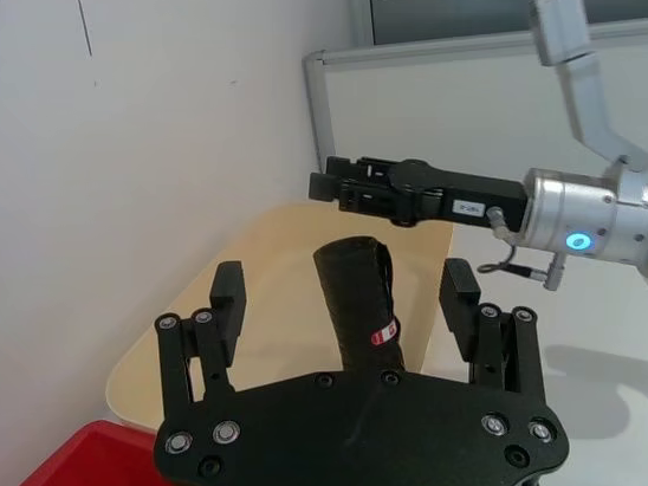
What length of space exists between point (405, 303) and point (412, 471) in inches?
17.61

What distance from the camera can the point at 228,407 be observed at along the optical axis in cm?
10.8

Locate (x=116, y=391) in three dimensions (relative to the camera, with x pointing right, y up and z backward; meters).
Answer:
(-0.161, -0.116, -0.368)

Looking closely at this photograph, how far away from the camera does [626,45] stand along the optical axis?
0.62 meters

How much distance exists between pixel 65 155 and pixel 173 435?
376 mm

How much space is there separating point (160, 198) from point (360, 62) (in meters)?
0.42

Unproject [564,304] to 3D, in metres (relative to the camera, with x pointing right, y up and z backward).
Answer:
(0.257, -0.066, -0.487)

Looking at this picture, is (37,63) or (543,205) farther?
(37,63)

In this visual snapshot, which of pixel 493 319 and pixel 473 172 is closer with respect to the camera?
pixel 493 319

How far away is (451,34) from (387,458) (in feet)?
3.19

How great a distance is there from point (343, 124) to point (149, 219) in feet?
1.43

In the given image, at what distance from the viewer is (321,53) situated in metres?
0.78

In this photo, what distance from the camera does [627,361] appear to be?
41.3cm

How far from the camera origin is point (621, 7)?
2.556 ft

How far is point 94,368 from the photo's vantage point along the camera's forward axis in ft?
1.47

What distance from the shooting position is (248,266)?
1.862 feet

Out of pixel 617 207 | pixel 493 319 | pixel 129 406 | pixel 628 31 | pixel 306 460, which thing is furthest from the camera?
pixel 628 31

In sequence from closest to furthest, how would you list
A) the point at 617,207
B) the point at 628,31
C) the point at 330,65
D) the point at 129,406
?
the point at 617,207 → the point at 129,406 → the point at 628,31 → the point at 330,65

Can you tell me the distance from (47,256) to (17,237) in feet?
0.10

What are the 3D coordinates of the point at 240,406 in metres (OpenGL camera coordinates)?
(-0.019, -0.037, -0.108)

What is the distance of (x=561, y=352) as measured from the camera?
43.1cm

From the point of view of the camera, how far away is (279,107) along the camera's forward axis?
73.6cm

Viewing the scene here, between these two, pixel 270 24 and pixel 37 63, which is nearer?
pixel 37 63
